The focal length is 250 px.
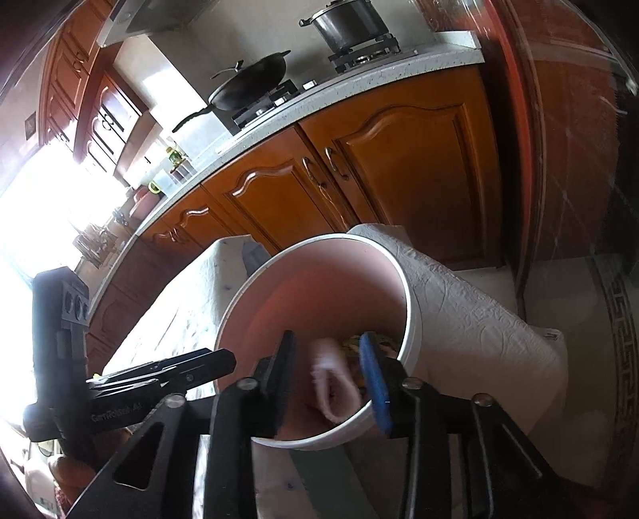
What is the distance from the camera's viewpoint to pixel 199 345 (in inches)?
11.40

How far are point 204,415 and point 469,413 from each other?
0.301 feet

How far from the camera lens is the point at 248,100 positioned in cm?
67.9

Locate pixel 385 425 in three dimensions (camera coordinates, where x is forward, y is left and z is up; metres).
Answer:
(0.071, -0.021, -0.052)

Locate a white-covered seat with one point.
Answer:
(479, 327)

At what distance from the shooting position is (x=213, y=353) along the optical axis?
149 mm

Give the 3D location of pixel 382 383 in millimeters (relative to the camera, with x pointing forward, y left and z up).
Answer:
(85, -22, -41)

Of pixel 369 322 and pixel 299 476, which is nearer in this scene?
pixel 299 476

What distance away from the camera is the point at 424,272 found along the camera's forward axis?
0.423 metres

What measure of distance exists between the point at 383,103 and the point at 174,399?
0.576 meters

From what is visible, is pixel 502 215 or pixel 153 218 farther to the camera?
pixel 153 218

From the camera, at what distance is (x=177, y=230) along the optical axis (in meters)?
1.062

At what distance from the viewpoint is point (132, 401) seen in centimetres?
8.2

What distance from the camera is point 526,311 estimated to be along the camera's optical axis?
0.592 metres

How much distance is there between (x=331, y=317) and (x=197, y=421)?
26.5cm

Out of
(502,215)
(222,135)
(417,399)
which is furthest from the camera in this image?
(222,135)

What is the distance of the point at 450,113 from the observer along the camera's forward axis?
1.298 ft

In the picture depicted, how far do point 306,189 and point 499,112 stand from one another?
1.892ft
